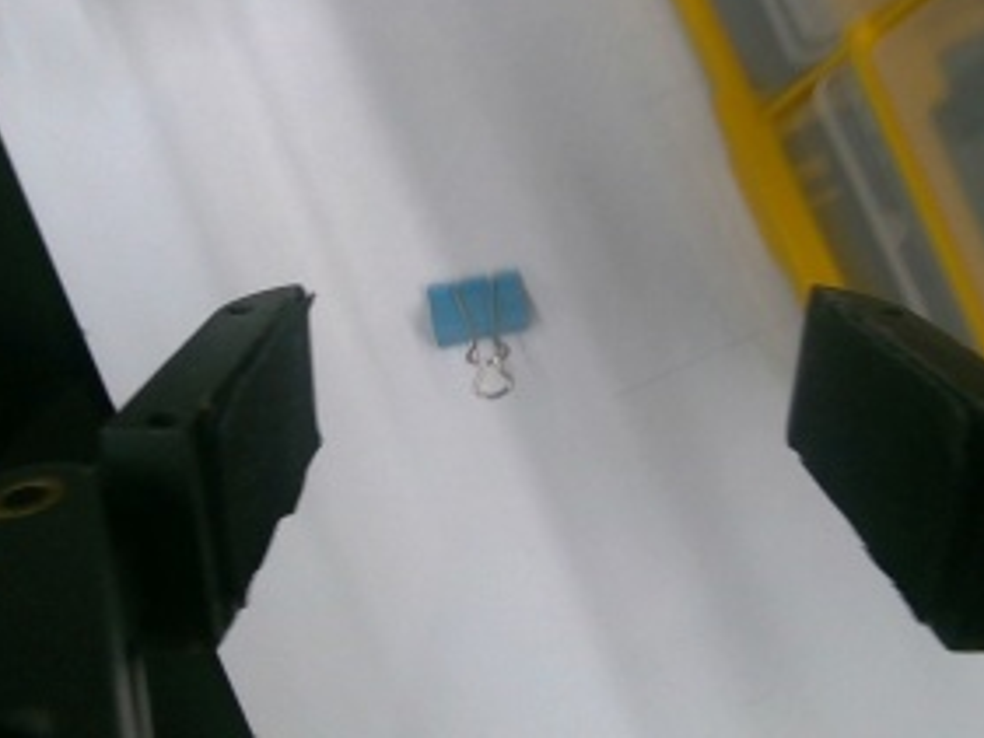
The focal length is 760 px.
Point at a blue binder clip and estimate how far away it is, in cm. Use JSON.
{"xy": [481, 306], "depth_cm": 34.4}
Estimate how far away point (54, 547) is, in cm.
6.2
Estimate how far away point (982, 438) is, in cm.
6.9
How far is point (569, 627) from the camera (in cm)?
34.7
